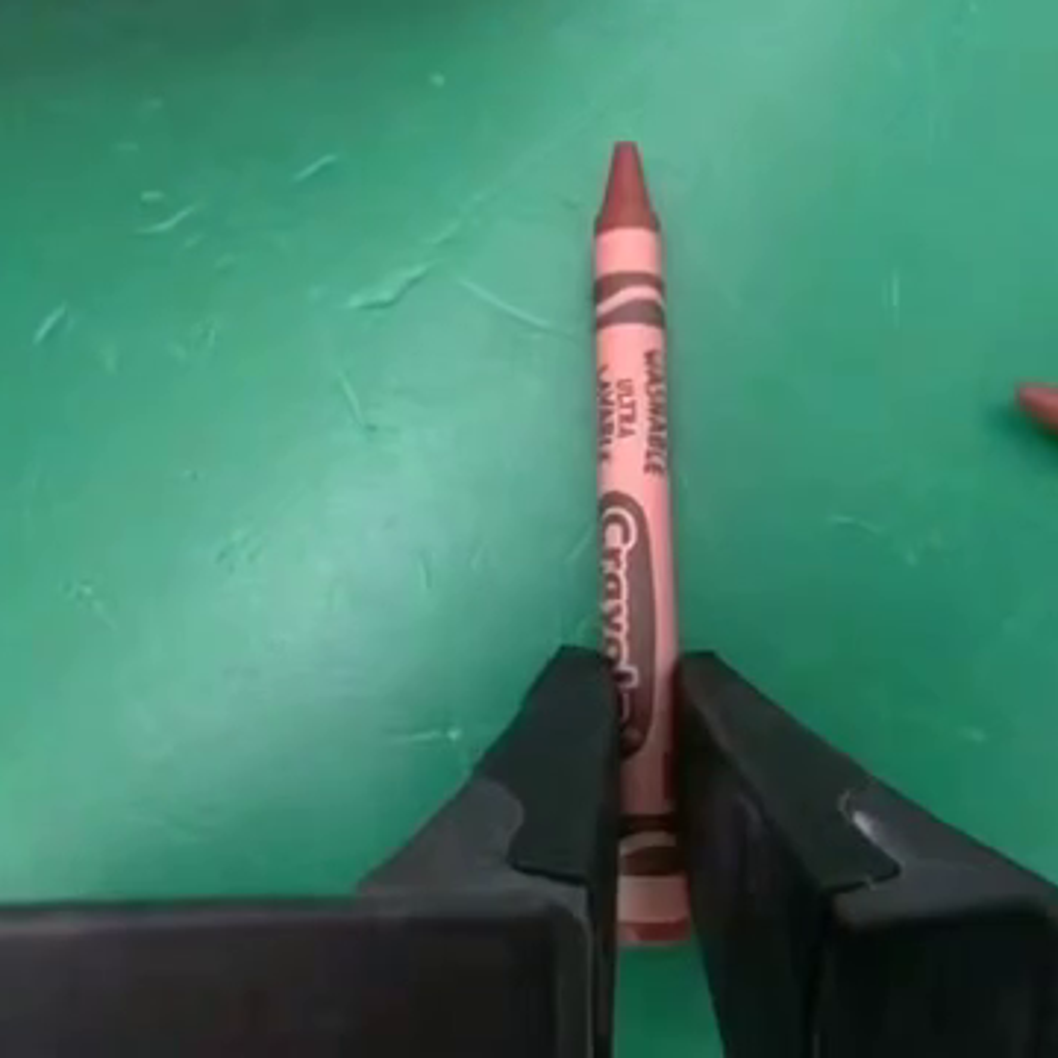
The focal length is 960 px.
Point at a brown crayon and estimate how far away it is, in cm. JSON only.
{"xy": [627, 442], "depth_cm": 9.8}
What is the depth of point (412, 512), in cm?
10.1
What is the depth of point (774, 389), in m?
0.102
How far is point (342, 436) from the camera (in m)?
0.102
